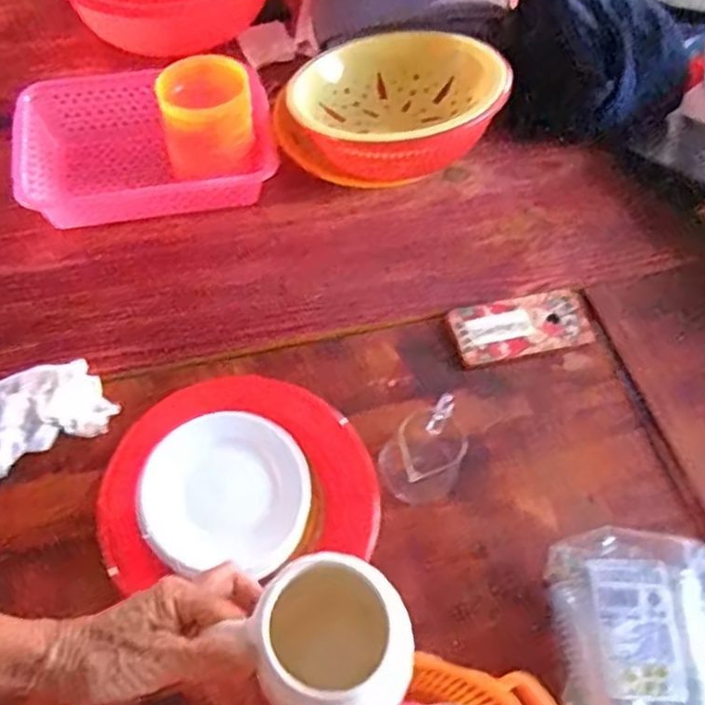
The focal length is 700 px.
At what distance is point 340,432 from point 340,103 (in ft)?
1.54

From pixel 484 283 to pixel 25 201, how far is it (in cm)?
55.1

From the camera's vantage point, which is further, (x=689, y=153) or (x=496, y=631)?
(x=689, y=153)

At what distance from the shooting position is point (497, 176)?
3.105ft

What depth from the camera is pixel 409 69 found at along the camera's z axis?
3.042ft

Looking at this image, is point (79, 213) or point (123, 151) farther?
point (123, 151)

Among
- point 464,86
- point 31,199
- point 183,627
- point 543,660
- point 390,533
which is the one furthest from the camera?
point 464,86

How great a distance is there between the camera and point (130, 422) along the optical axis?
717mm

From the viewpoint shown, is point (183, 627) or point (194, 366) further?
point (194, 366)

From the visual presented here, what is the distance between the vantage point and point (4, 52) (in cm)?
102.6

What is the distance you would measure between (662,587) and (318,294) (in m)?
0.45

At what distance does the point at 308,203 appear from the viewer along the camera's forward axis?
2.919 feet

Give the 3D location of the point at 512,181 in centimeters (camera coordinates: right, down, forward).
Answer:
(20.9, -22.6, 94.6)

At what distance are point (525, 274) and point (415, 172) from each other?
0.18 meters

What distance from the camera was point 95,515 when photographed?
67.8 cm

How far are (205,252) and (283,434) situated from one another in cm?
30.1

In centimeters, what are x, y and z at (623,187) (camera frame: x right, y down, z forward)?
(34.7, -21.3, 93.9)

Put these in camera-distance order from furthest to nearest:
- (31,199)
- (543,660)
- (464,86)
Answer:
(464,86) > (31,199) > (543,660)

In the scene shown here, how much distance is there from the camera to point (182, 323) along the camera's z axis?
79.2cm

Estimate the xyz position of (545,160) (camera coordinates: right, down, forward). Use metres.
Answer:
(0.254, -0.256, 0.960)

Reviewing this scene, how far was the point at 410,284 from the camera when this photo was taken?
0.85 metres

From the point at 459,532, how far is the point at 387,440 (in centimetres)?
11.5

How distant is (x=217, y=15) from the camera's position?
999mm
